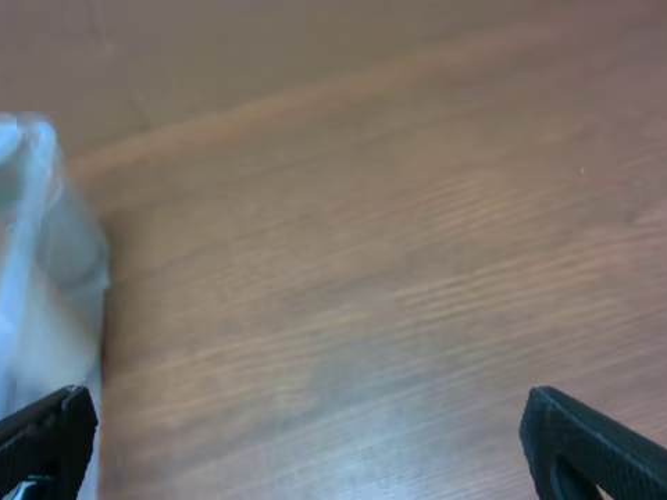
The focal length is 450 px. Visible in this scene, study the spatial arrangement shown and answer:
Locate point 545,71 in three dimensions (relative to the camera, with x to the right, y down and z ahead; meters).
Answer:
(0.241, -0.204, 0.529)

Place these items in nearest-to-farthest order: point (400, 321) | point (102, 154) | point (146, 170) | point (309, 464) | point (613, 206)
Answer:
point (309, 464) → point (400, 321) → point (613, 206) → point (146, 170) → point (102, 154)

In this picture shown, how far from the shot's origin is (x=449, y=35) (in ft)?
2.04

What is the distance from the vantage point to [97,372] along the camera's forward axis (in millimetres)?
357

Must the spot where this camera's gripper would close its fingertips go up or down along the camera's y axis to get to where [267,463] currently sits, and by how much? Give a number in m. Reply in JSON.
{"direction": "down", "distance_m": 0.106}

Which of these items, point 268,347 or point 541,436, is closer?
point 541,436

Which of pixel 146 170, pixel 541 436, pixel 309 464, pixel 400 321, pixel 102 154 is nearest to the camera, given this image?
pixel 541 436

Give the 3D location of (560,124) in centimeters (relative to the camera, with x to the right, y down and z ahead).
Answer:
(22.6, -12.6, 46.5)

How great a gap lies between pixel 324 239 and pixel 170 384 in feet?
0.59

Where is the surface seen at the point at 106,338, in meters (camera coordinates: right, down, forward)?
(-0.200, 0.077, 0.381)

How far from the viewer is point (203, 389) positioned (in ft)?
1.10

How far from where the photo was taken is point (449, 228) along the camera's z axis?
15.75 inches

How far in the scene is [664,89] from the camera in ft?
1.55

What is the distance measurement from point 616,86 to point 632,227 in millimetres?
202

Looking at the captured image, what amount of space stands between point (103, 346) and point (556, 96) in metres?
0.52

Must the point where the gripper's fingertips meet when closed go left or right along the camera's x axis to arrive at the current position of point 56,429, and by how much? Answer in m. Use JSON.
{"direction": "left", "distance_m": 0.046}

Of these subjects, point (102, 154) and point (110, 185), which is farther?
point (102, 154)

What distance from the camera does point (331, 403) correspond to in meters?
0.31

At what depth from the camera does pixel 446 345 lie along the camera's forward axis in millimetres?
329

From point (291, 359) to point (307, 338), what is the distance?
0.02 metres

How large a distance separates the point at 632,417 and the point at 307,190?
319mm

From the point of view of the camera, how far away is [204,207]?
1.557 feet

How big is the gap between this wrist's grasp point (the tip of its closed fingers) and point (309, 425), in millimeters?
227

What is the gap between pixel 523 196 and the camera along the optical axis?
411 mm

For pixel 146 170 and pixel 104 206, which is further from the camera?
pixel 146 170

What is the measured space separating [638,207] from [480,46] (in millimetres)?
313

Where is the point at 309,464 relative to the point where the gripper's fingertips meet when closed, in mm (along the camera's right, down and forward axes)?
(-9, 104, 195)
